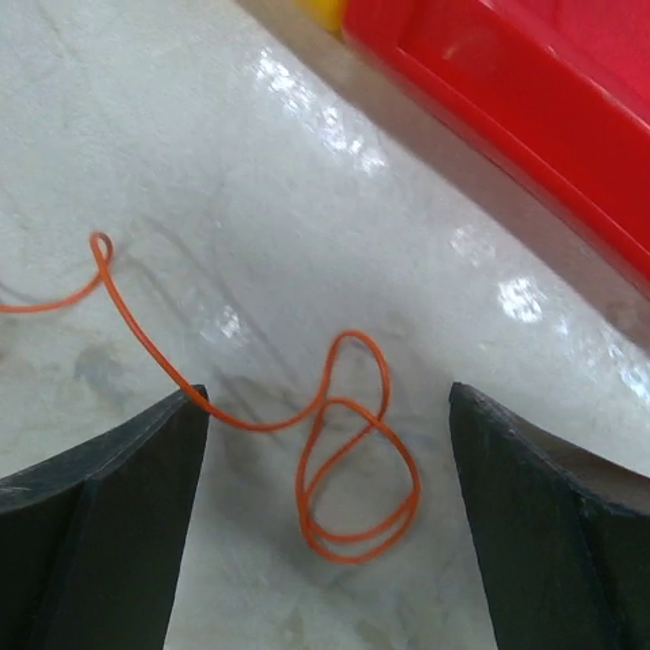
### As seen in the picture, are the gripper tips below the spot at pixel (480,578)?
no

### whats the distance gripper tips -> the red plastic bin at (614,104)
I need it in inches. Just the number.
3.8

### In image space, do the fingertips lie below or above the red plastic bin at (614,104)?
below

